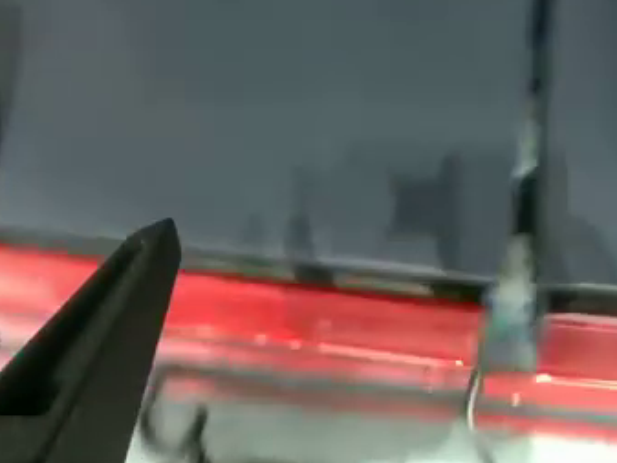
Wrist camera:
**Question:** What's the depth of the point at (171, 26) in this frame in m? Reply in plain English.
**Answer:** Roughly 0.271 m from the viewpoint.

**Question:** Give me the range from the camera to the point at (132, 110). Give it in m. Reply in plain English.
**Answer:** It's roughly 0.264 m from the lens.

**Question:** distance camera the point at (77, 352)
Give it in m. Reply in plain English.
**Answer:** Approximately 0.090 m.

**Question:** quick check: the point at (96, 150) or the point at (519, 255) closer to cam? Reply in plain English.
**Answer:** The point at (519, 255), it seems.

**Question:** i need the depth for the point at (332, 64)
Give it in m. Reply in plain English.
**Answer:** About 0.250 m from the camera.

